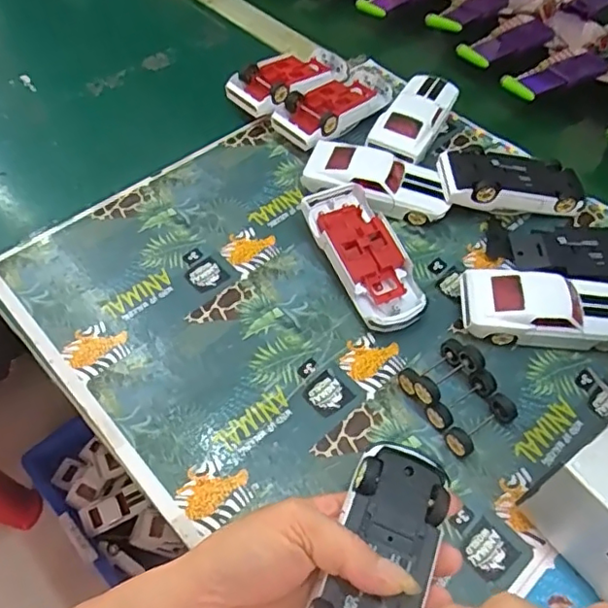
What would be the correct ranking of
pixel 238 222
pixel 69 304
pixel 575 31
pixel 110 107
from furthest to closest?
1. pixel 575 31
2. pixel 110 107
3. pixel 238 222
4. pixel 69 304

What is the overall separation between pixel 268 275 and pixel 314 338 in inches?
2.75

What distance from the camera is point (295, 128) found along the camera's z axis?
0.535 metres

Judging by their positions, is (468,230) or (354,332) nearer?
(354,332)

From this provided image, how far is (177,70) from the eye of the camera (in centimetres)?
62.7

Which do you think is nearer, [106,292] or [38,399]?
[106,292]

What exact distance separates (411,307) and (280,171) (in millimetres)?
191

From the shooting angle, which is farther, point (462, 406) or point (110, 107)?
point (110, 107)

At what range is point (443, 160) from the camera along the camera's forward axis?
1.638 ft

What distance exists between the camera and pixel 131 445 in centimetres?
38.2

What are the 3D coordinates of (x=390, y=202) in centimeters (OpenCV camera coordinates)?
(7.4, -8.7, 49.3)

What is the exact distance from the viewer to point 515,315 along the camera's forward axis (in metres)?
0.416

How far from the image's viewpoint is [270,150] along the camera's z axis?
0.553 m

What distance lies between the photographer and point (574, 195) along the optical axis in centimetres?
50.0

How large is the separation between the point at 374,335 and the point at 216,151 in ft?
0.811

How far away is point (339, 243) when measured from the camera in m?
0.455

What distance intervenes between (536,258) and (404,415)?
0.179m

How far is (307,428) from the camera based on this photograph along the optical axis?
393mm

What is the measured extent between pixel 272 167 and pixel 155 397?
0.812ft

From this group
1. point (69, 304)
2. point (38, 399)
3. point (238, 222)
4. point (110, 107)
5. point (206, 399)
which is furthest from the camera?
point (38, 399)

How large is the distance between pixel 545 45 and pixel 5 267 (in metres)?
0.601

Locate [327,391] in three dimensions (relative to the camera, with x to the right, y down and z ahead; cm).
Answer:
(1.7, 6.2, 41.0)

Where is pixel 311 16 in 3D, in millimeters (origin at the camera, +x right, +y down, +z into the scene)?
(10, -378, 760)
